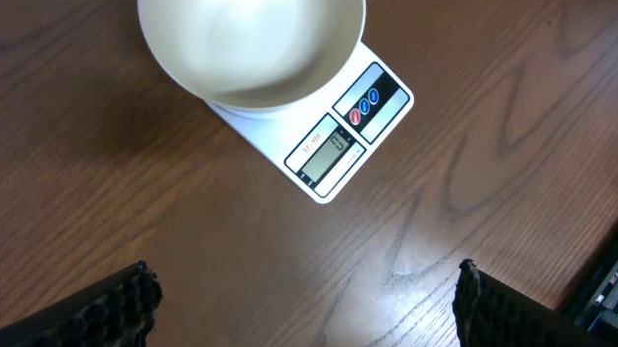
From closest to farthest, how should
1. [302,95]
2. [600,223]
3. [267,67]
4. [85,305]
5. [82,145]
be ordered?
[85,305] < [302,95] < [267,67] < [82,145] < [600,223]

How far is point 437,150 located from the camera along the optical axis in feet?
1.133

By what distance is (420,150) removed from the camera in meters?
0.344

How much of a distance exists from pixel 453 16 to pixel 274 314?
0.379 meters

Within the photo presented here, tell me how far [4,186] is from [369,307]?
0.380 m

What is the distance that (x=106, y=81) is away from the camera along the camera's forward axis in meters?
0.321

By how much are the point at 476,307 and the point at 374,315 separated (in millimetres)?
263

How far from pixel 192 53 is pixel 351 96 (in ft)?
0.505

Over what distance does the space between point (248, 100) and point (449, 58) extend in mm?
233

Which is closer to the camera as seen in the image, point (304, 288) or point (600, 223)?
point (304, 288)

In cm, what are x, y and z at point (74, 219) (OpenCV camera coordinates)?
(-23.0, 4.5, 30.9)

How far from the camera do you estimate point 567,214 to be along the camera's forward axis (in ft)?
1.159

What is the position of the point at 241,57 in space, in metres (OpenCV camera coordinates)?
(-0.062, -0.107, 0.292)

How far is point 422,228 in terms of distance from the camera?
0.338 meters

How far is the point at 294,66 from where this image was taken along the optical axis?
295 millimetres

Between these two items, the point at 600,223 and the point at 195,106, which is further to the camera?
the point at 600,223

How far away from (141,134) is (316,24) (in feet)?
0.669

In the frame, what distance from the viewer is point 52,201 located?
0.308 m

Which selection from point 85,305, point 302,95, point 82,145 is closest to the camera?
point 85,305

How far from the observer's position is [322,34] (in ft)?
0.979

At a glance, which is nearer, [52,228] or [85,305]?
[85,305]

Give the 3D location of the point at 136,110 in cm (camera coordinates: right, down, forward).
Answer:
(-17.5, -6.4, 32.1)

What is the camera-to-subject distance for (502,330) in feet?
0.255
